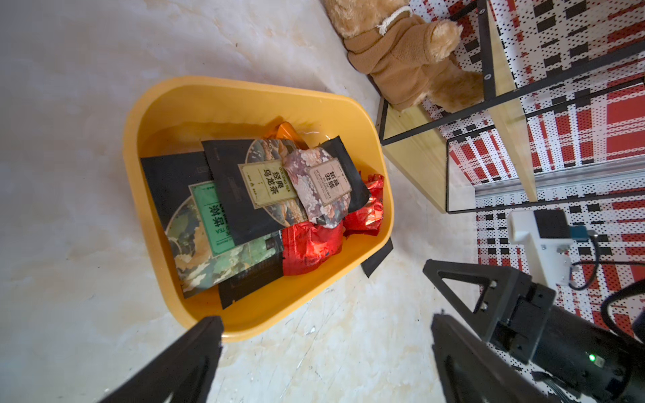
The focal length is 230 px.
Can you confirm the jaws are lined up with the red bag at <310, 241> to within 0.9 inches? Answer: No
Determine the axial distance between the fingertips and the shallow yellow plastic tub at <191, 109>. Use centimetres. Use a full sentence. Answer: For the fingertips to be even with the shallow yellow plastic tub at <191, 109>, the arm must advance 12.1 centimetres.
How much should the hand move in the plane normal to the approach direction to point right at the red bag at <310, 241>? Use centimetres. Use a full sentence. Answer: Aligning the claw with the red bag at <310, 241> in gripper coordinates takes 1.4 centimetres to the left and 4.0 centimetres down.
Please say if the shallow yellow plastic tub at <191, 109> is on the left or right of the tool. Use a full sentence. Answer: With the gripper as reference, the shallow yellow plastic tub at <191, 109> sits to the left.
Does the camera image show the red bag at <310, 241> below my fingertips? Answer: No.
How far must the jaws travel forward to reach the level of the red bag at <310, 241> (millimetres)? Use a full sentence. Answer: The forward offset of the red bag at <310, 241> from the gripper's fingertips along the gripper's pointing direction is 109 millimetres.
